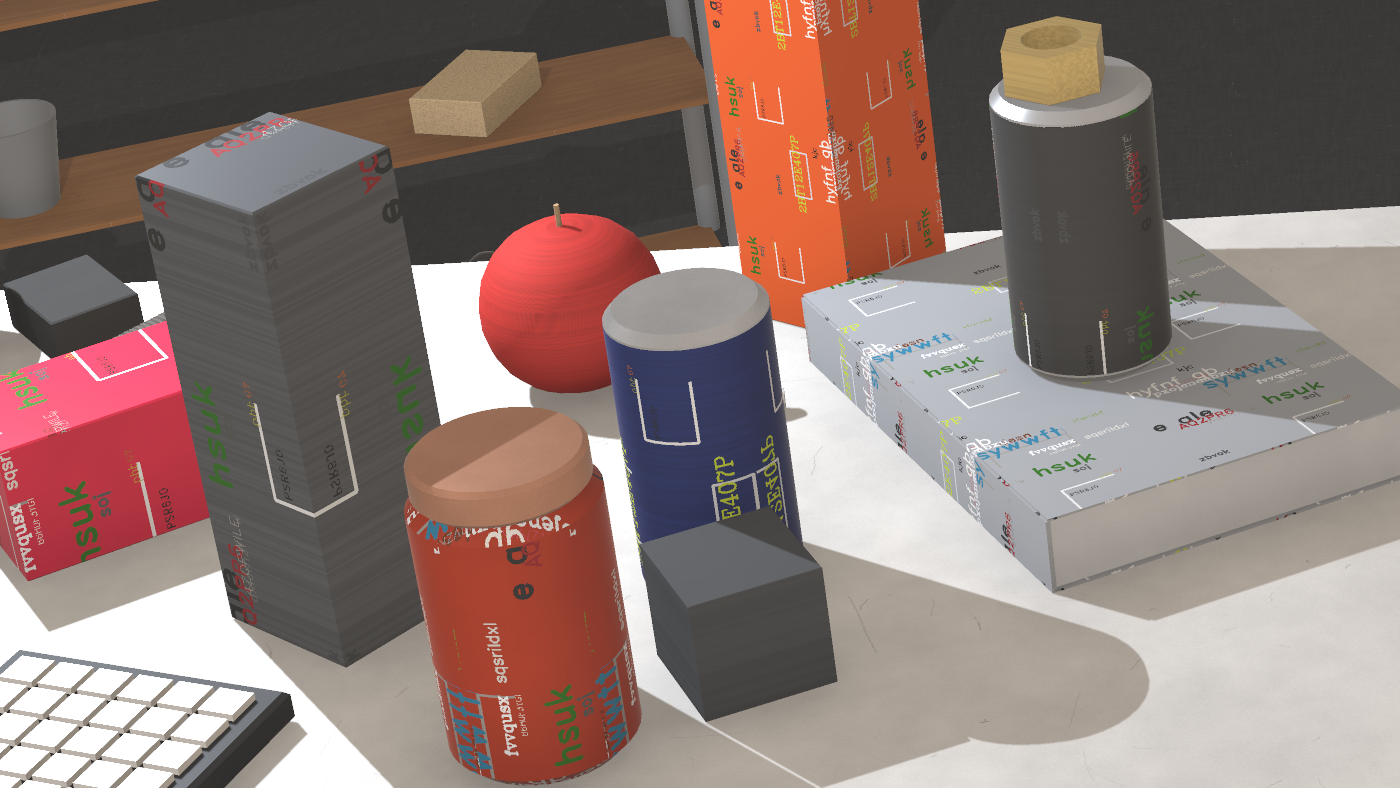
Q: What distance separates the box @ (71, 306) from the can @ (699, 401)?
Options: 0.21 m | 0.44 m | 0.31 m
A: 0.44 m
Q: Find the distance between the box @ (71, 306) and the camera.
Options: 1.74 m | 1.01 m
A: 1.74 m
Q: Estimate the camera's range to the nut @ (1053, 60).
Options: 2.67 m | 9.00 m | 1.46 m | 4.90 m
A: 1.46 m
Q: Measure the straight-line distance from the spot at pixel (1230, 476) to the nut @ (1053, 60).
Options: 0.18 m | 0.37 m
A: 0.18 m
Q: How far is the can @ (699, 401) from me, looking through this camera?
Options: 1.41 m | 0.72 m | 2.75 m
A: 1.41 m
